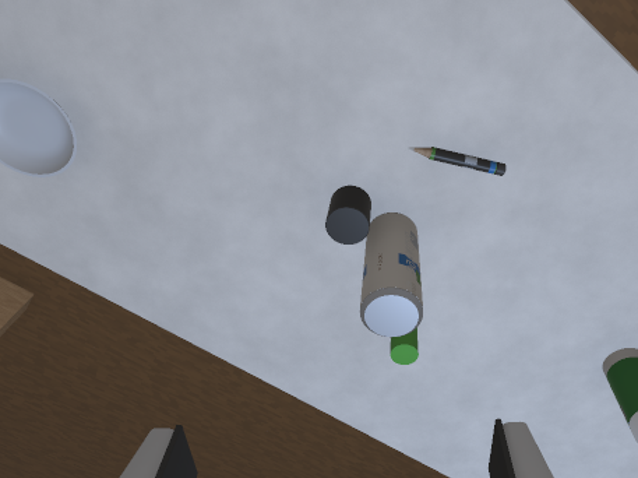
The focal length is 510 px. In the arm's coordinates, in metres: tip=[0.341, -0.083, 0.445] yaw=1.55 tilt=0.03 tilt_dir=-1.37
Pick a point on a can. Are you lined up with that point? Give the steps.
Can: pixel (391, 277)
Where the gripper would land: (381, 53)
Error right in the picture ≈ 0.008 m
Error up in the picture ≈ -0.154 m
Picture right, in the arm's axes = (cos(yaw), sin(yaw)) = (cos(1.55), sin(1.55)) = (0.021, 1.000)
Picture up, in the arm's axes = (-sin(yaw), cos(yaw)) = (-1.000, 0.021)
Move = error right * picture right + error up * picture up = 0.008 * (0.021, 1.000) + (-0.154) * (-1.000, 0.021) = (0.154, 0.005) m
New position = tip + move = (0.341, -0.083) + (0.154, 0.005) = (0.495, -0.078) m
Distance to move = sqrt(0.154^2 + 0.005^2) = 0.154 m
Lined up (within 0.02 m)? 0.154 >= 0.02, so no
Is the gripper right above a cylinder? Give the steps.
Cylinder: pixel (349, 215)
Where the gripper would land: (381, 53)
Error right in the picture ≈ -0.030 m
Error up in the picture ≈ -0.135 m
Picture right, in the arm's axes = (cos(yaw), sin(yaw)) = (cos(1.55), sin(1.55)) = (0.021, 1.000)
Picture up, in the arm's axes = (-sin(yaw), cos(yaw)) = (-1.000, 0.021)
Move = error right * picture right + error up * picture up = -0.030 * (0.021, 1.000) + (-0.135) * (-1.000, 0.021) = (0.134, -0.033) m
New position = tip + move = (0.341, -0.083) + (0.134, -0.033) = (0.475, -0.116) m
Distance to move = sqrt(0.134^2 + (-0.033)^2) = 0.138 m
Lined up (within 0.02 m)? 0.138 >= 0.02, so no
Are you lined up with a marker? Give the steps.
Marker: pixel (461, 160)
Where the gripper would land: (381, 53)
Error right in the picture ≈ 0.074 m
Error up in the picture ≈ -0.094 m
Picture right, in the arm's axes = (cos(yaw), sin(yaw)) = (cos(1.55), sin(1.55)) = (0.021, 1.000)
Picture up, in the arm's axes = (-sin(yaw), cos(yaw)) = (-1.000, 0.021)
Move = error right * picture right + error up * picture up = 0.074 * (0.021, 1.000) + (-0.094) * (-1.000, 0.021) = (0.096, 0.072) m
New position = tip + move = (0.341, -0.083) + (0.096, 0.072) = (0.437, -0.011) m
Distance to move = sqrt(0.096^2 + 0.072^2) = 0.120 m
Lined up (within 0.02 m)? 0.120 >= 0.02, so no
